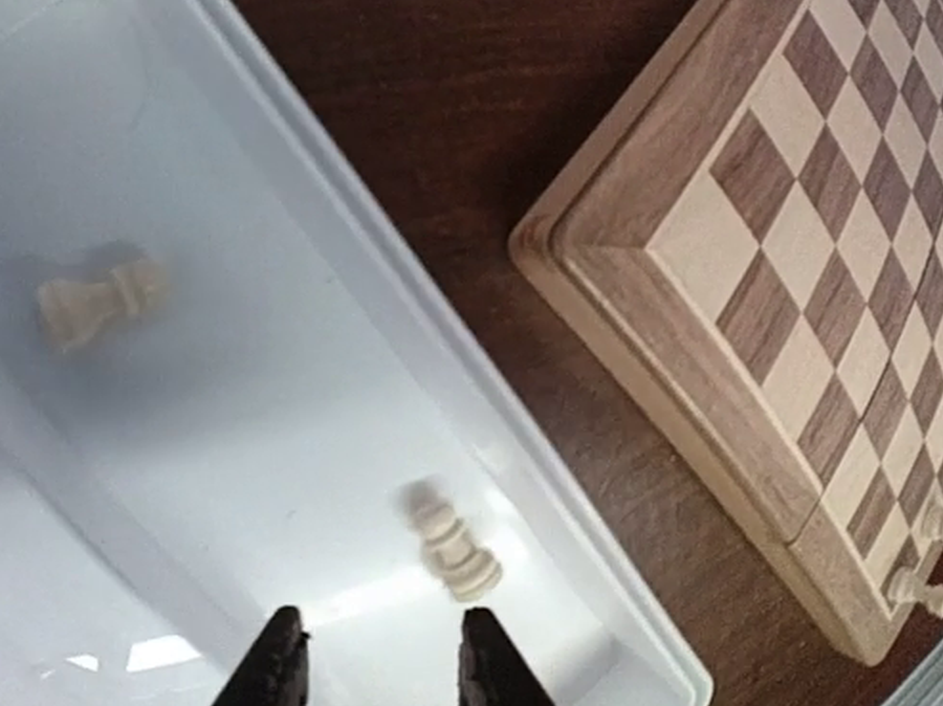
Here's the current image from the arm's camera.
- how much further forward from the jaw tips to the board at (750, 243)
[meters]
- 0.098 meters.
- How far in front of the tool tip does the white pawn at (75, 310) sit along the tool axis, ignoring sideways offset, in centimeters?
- 6.1 centimeters.
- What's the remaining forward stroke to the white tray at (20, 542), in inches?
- 1.3 inches.
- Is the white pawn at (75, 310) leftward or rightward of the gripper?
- Left.
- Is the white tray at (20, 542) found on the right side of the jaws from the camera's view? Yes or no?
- No.
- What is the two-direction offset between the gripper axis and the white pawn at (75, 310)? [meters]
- Left: 0.072 meters, then up: 0.028 meters.
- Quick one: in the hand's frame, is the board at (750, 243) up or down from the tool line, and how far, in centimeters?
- Up: 3.3 centimeters.
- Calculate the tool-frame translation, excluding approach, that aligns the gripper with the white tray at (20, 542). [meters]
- Left: 0.090 meters, then down: 0.022 meters.
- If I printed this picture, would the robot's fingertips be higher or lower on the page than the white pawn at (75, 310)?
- Lower.
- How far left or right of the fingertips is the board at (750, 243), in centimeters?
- Right: 10.7 centimeters.
